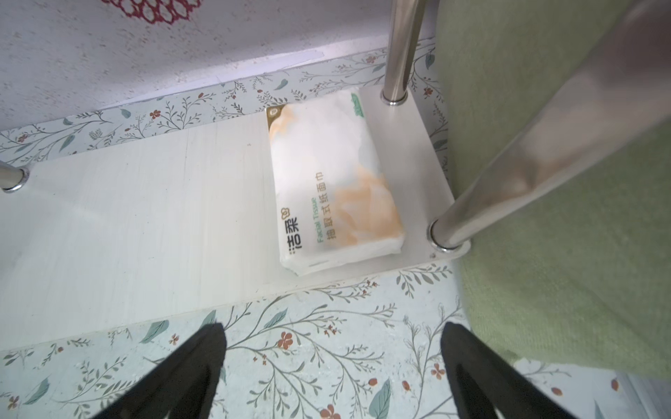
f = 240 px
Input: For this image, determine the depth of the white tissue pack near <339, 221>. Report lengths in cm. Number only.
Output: 16.0
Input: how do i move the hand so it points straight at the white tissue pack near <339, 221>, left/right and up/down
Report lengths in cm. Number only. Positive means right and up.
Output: +0.3, +0.7
